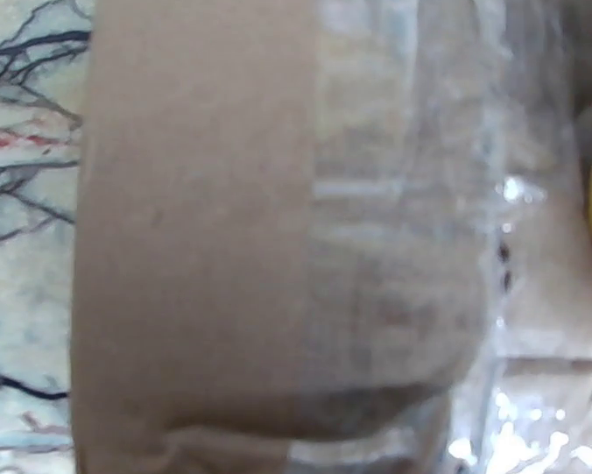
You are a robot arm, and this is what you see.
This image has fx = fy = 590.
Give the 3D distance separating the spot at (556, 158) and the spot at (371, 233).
42 millimetres

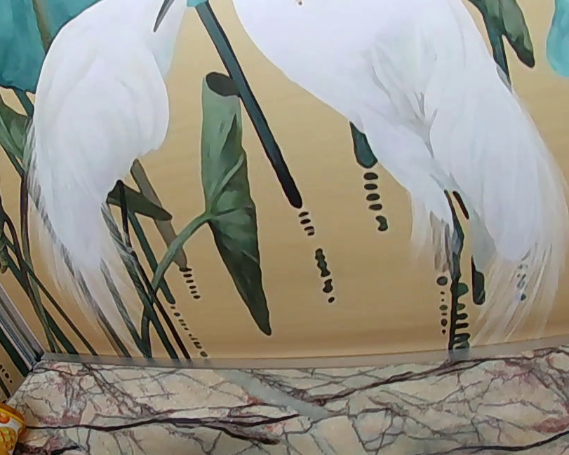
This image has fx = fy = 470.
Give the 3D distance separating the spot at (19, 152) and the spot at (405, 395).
615 millimetres

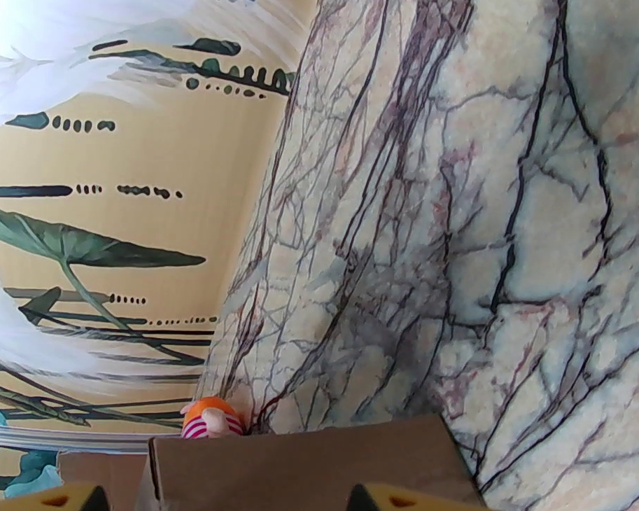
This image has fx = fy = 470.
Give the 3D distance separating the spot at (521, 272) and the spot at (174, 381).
722 millimetres

